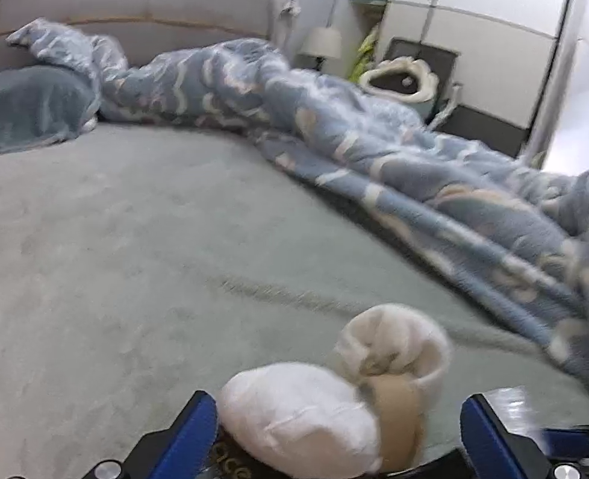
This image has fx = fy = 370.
* **straight-line distance the surface at [308, 274] to the surface at [100, 351]:** 0.19 m
* **sensor-to-surface at [94, 435] distance:** 0.15 m
* **estimated 3D distance, the surface at [62, 433] to the surface at [152, 115]:** 0.84 m
* **the surface at [423, 275] camera distance:** 0.37 m
* **the surface at [62, 433] camera range:** 0.15 m
* **camera range to the surface at [308, 274]:** 0.33 m
* **point-to-point distance the surface at [187, 197]–the surface at [423, 275]:** 0.30 m
* **the surface at [187, 197] distance from lens:** 0.45 m
